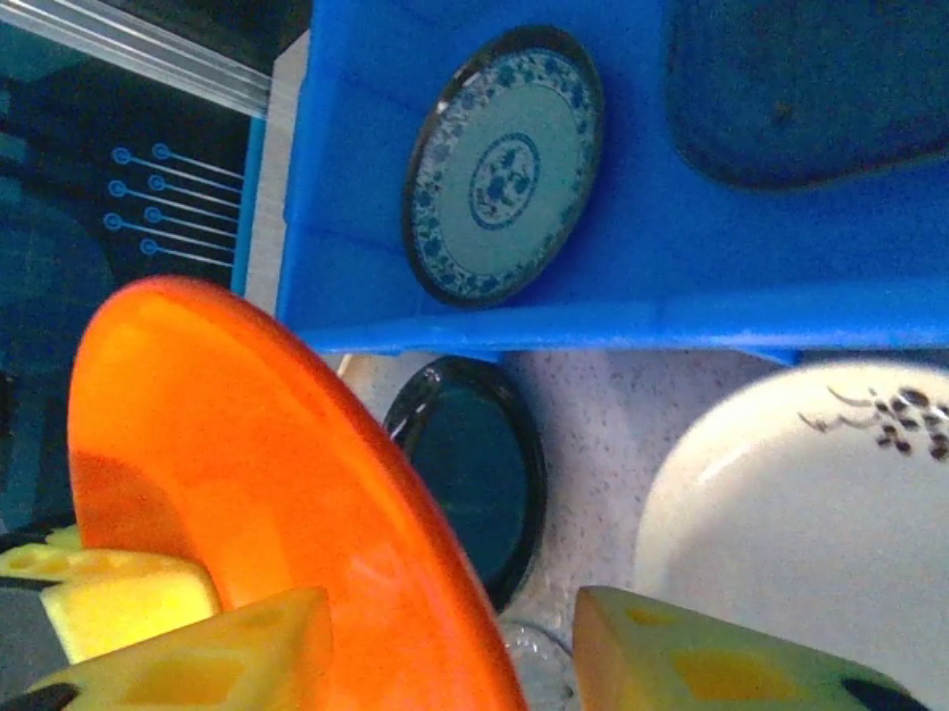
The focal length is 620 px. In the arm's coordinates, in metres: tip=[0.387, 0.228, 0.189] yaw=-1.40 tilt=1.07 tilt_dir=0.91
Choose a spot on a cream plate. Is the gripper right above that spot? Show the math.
Cream plate: pixel (795, 519)
Going straight down, the gripper lands at: (871, 574)
Gap right in the image ≈ -0.020 m
Gap up in the image ≈ 0.018 m
Image right, in the arm's axes = (cos(yaw), sin(yaw)) = (cos(-1.40), sin(-1.40)) = (0.170, -0.985)
Image up, in the arm's axes = (-sin(yaw), cos(yaw)) = (0.985, 0.170)
Move = gap right × image right + gap up × image up = -0.020 × (0.170, -0.985) + 0.018 × (0.985, 0.170) = (0.014, 0.023) m
Target = tip + move = (0.387, 0.228) + (0.014, 0.023) = (0.401, 0.251) m
Distance to move = √(0.014² + 0.023²) = 0.027 m
Lined up (within 0.02 m)? 0.027 ≥ 0.02, so no
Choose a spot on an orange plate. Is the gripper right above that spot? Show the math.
Orange plate: pixel (224, 453)
Going straight down, the gripper lands at: (871, 574)
Gap right in the image ≈ -0.054 m
Gap up in the image ≈ 0.030 m
Image right, in the arm's axes = (cos(yaw), sin(yaw)) = (cos(-1.40), sin(-1.40)) = (0.170, -0.985)
Image up, in the arm's axes = (-sin(yaw), cos(yaw)) = (0.985, 0.170)
Move = gap right × image right + gap up × image up = -0.054 × (0.170, -0.985) + 0.030 × (0.985, 0.170) = (0.020, 0.058) m
Target = tip + move = (0.387, 0.228) + (0.020, 0.058) = (0.407, 0.286) m
Distance to move = √(0.020² + 0.058²) = 0.061 m
Lined up (within 0.02 m)? 0.061 ≥ 0.02, so no
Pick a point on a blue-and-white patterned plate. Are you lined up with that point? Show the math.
Blue-and-white patterned plate: pixel (507, 157)
Going straight down, the gripper lands at: (871, 574)
Gap right in the image ≈ -0.137 m
Gap up in the image ≈ 0.217 m
Image right, in the arm's axes = (cos(yaw), sin(yaw)) = (cos(-1.40), sin(-1.40)) = (0.170, -0.985)
Image up, in the arm's axes = (-sin(yaw), cos(yaw)) = (0.985, 0.170)
Move = gap right × image right + gap up × image up = -0.137 × (0.170, -0.985) + 0.217 × (0.985, 0.170) = (0.190, 0.172) m
Target = tip + move = (0.387, 0.228) + (0.190, 0.172) = (0.577, 0.400) m
Distance to move = √(0.190² + 0.172²) = 0.256 m
Lined up (within 0.02 m)? 0.256 ≥ 0.02, so no
